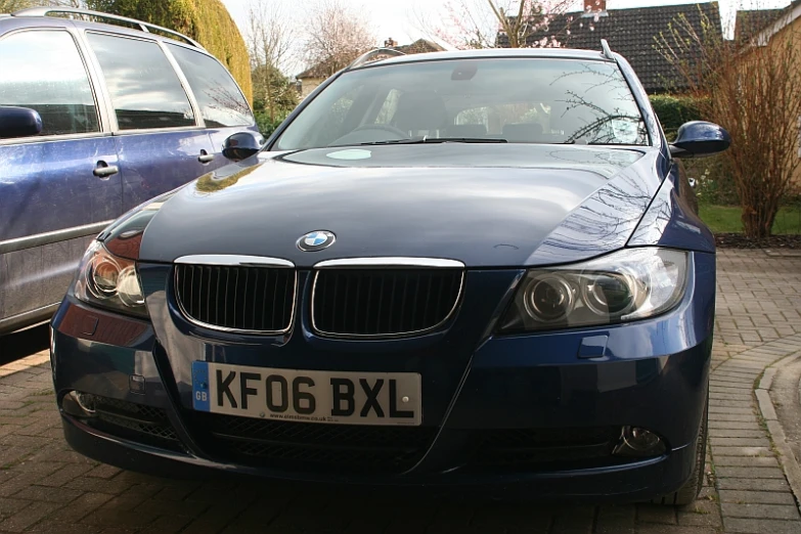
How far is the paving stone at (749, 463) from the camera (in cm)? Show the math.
Opposite edges: (713, 462), (777, 462)
Actual size ≈ 24.2 cm
Apparent size = 777 − 713 = 64 px
Focal length ≈ 880 px
Distance from the camera = focal length × actual size / apparent size = 880 × 24.2 / 64 = 332.8 cm
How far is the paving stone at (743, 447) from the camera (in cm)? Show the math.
Opposite edges: (710, 443), (770, 447)
Actual size ≈ 24.3 cm
Apparent size = √((770 − 710)² + (447 − 443)²) = 60 px
Distance from the camera = focal length × actual size / apparent size = 880 × 24.3 / 60 = 356.4 cm
